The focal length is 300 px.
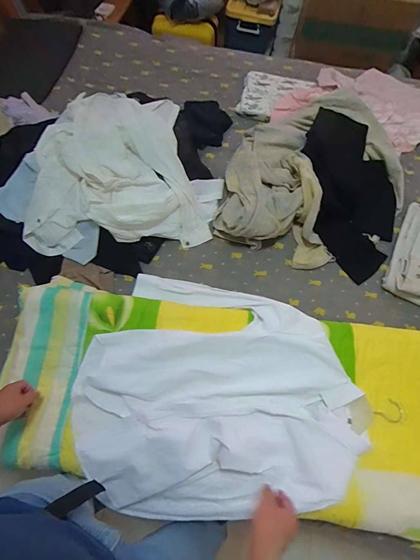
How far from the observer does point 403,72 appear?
216.9 centimetres

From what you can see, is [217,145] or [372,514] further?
[217,145]

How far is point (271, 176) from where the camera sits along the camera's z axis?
3.349 feet

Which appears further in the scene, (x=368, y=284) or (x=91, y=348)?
(x=368, y=284)

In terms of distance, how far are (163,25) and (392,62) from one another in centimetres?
162.3

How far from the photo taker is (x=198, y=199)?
3.686 feet

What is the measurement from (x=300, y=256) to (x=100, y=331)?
69.9cm

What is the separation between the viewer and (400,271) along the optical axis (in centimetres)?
101.1

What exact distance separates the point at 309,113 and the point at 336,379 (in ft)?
3.388

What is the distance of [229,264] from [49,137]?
75.8cm

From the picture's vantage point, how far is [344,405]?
76.8 centimetres

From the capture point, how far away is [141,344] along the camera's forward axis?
78.8cm

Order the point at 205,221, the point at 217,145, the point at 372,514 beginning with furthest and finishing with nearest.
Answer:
1. the point at 217,145
2. the point at 205,221
3. the point at 372,514

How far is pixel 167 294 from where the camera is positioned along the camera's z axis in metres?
0.970

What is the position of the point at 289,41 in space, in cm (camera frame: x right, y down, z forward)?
(55.8, -168.4, 212.3)

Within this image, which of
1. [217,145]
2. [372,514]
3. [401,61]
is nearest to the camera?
[372,514]

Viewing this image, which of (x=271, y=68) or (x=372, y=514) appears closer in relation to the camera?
(x=372, y=514)

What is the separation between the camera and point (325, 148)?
1.154 metres

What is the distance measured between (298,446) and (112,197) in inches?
35.85

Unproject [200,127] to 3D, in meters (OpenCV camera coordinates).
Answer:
(-0.040, -0.638, 1.262)

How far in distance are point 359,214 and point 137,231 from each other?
32.45 inches

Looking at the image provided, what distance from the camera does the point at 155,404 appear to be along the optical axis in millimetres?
753

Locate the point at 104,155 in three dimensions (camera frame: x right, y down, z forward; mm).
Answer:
(-353, -418, 1009)
